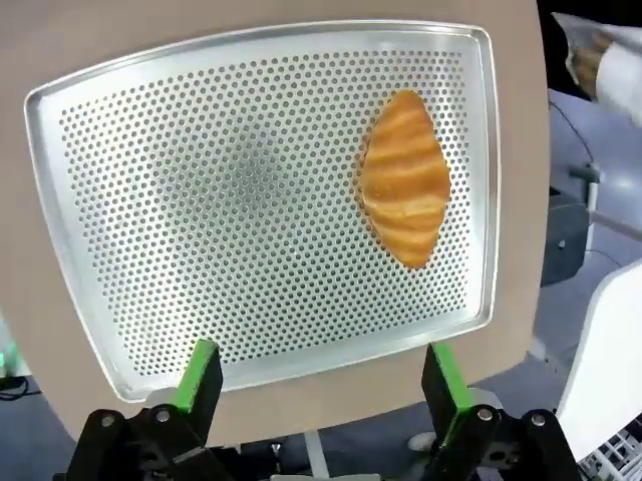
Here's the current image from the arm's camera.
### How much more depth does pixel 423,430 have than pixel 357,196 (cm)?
142.7

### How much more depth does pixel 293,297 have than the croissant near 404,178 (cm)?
6.3

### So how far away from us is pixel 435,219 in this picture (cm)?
27.7

